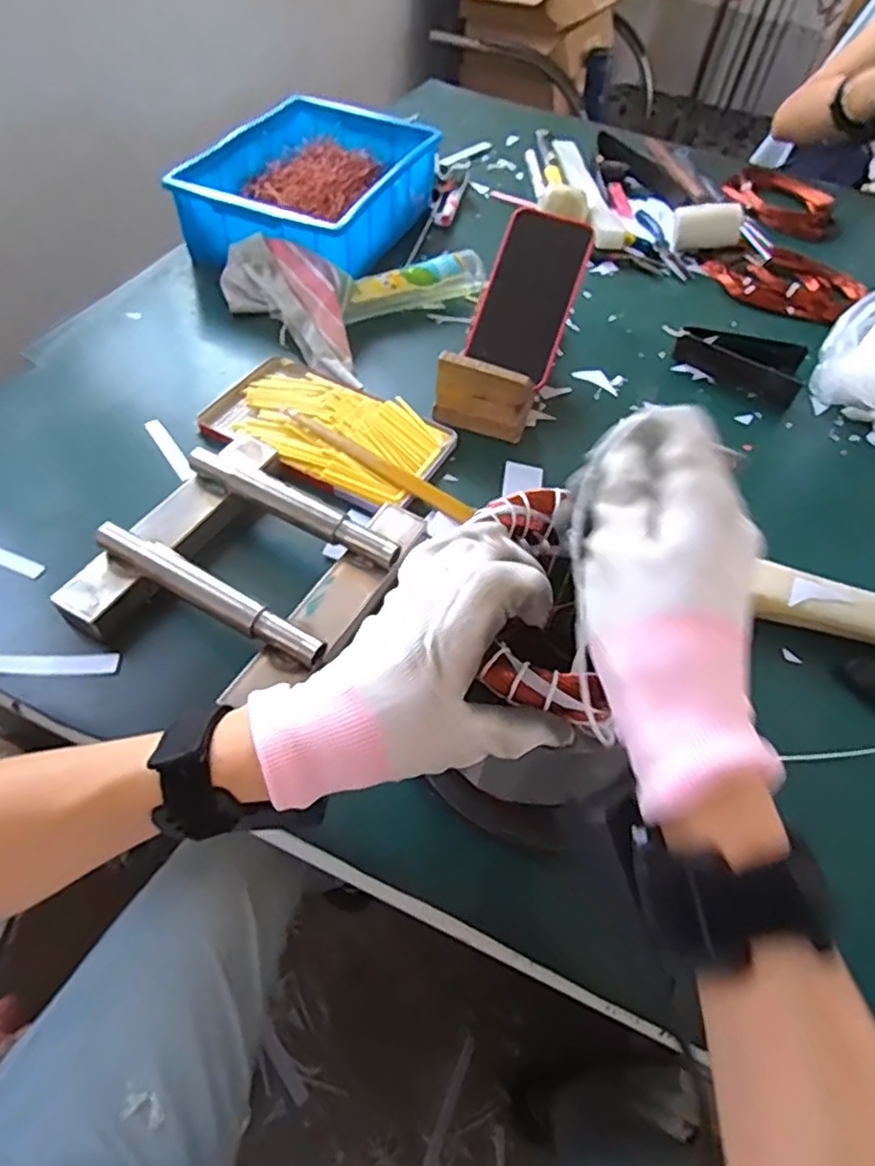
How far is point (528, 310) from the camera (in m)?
0.609
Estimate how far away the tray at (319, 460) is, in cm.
57.9
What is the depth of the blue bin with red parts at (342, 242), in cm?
75.1
